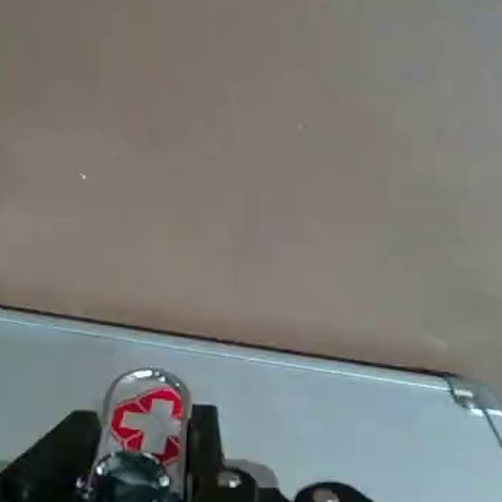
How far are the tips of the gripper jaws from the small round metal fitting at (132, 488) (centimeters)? 2.7 cm in a straight line.
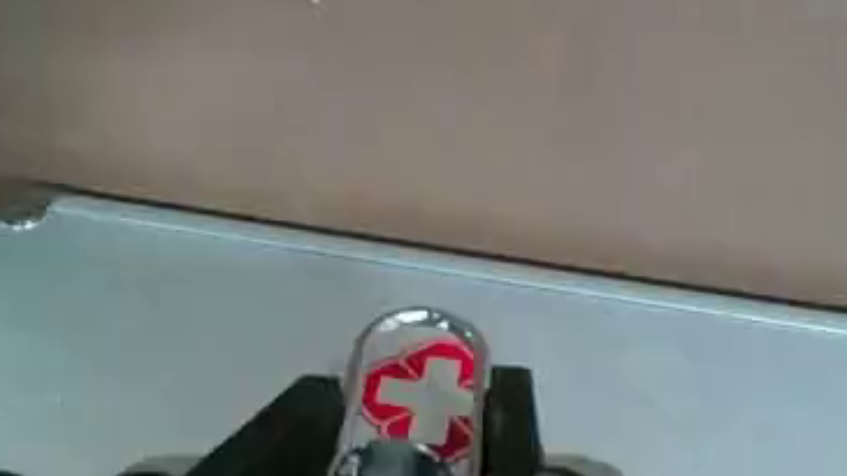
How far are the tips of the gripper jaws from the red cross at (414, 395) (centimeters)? 1.5 cm in a straight line.
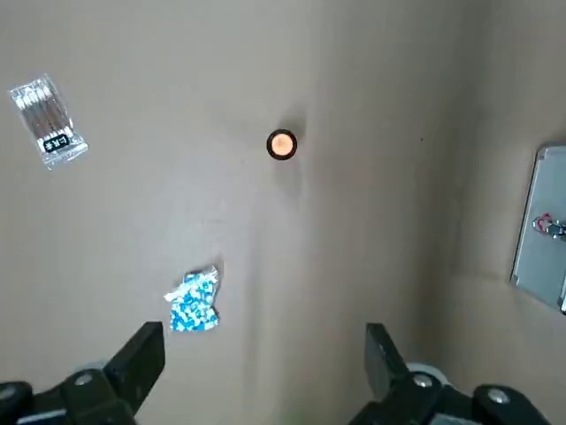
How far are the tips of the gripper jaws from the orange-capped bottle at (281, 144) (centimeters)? 35.7 cm in a straight line.
